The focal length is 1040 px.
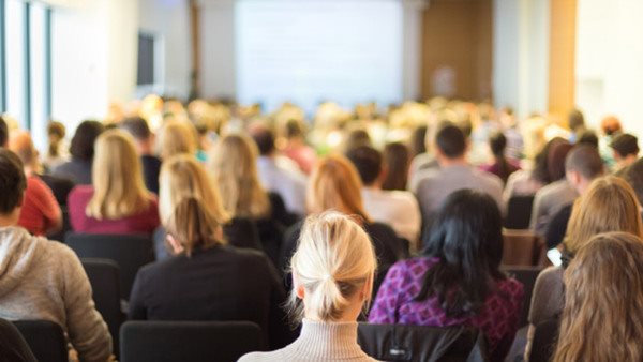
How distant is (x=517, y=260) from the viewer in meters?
5.94

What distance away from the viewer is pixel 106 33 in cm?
1272

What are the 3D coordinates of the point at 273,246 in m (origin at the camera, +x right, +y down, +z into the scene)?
(-0.30, 0.41, 6.48)

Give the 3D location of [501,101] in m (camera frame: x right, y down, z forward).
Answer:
(3.69, -1.64, 21.33)

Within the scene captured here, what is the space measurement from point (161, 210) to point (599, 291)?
10.3 feet

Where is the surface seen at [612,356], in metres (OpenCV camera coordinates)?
(0.78, 0.47, 2.80)

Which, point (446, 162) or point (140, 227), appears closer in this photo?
point (140, 227)

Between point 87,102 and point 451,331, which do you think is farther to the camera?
point 87,102

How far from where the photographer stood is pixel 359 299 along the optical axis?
251 cm

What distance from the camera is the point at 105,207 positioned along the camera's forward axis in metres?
5.92

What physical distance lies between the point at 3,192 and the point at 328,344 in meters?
1.59

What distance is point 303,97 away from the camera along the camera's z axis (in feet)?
77.5

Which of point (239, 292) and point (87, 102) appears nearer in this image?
point (239, 292)

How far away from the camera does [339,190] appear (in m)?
5.44

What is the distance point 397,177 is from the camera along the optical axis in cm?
761

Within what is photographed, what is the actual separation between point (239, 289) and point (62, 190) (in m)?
2.96

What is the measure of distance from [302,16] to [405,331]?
67.4 feet

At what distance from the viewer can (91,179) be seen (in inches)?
296

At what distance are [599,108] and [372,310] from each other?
35.0 feet

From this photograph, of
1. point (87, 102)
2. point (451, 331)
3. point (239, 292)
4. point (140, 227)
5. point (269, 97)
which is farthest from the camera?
point (269, 97)

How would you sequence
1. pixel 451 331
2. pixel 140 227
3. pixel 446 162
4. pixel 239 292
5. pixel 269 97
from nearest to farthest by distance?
pixel 451 331, pixel 239 292, pixel 140 227, pixel 446 162, pixel 269 97

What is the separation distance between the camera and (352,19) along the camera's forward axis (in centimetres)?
2347

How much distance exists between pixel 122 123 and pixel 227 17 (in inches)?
619
